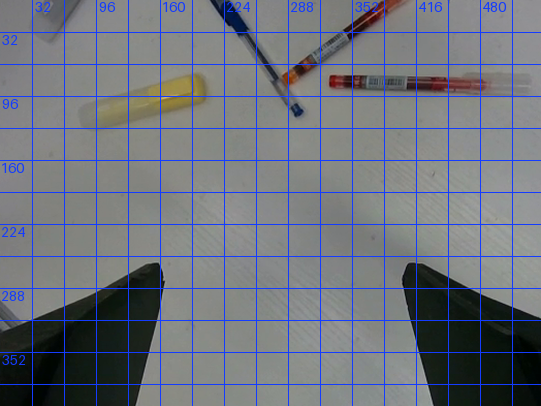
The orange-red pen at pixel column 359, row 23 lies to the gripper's right.
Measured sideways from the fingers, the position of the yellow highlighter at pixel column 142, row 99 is 119 mm left.
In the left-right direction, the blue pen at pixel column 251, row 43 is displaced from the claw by 25 mm left.
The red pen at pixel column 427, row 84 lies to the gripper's right.
